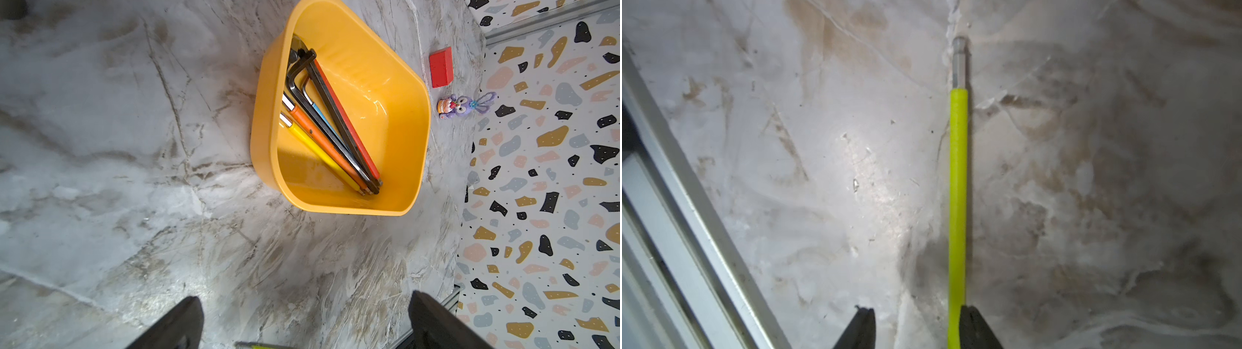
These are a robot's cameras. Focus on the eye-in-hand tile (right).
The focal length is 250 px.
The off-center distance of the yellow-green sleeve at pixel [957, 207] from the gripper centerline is 1.5 centimetres right.
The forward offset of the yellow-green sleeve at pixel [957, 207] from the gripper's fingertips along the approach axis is 2.6 centimetres.
